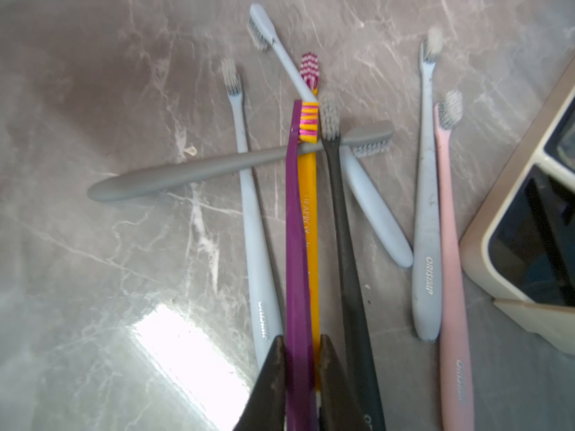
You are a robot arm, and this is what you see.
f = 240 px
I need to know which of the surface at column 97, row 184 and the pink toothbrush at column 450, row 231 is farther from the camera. The surface at column 97, row 184
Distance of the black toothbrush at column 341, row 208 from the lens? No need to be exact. Approx. 0.13 metres
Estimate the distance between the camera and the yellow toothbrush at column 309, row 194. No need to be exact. Approx. 0.13 metres
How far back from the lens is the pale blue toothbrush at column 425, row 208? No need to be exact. Approx. 0.14 metres
